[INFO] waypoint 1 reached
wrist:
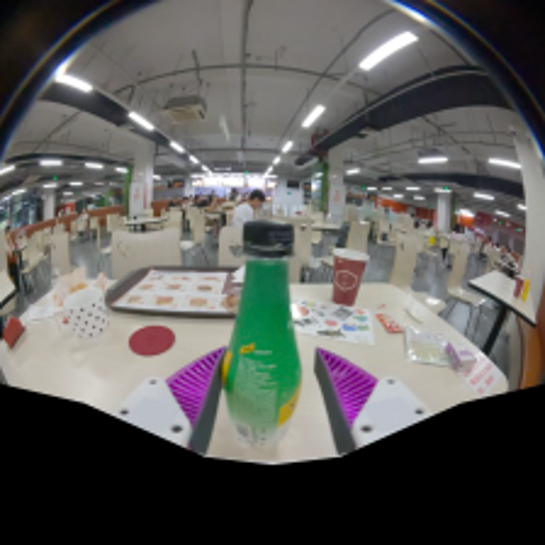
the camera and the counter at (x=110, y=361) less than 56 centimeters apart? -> yes
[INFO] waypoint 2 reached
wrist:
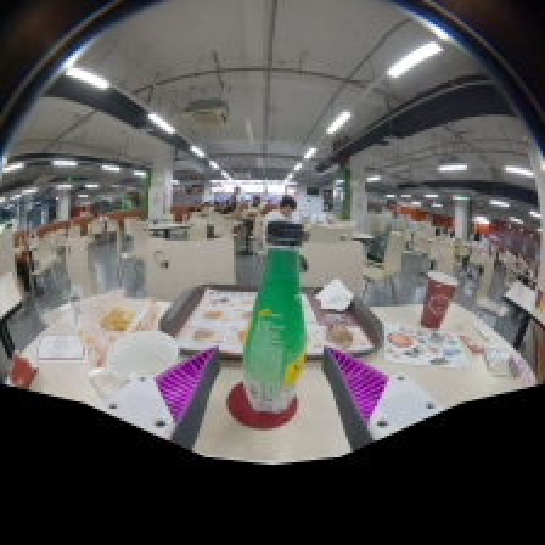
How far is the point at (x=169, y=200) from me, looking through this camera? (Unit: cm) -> approx. 596.7 centimeters
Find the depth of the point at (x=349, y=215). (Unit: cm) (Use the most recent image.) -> approx. 657.1 centimeters
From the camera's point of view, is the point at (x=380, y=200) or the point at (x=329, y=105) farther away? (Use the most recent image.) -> the point at (x=380, y=200)
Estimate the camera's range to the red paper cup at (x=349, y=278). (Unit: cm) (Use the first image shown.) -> approx. 47.0 centimeters
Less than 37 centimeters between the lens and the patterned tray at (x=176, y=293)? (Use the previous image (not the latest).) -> no
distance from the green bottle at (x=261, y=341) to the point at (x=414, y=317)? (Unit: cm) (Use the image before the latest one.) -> approx. 47.9 centimeters
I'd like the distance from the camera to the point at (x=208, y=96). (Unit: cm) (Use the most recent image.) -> approx. 296.2 centimeters
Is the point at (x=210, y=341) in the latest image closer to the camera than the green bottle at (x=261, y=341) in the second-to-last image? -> no
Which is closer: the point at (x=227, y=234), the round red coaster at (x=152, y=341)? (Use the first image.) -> the round red coaster at (x=152, y=341)
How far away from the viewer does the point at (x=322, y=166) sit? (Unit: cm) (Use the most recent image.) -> approx. 689.5 centimeters
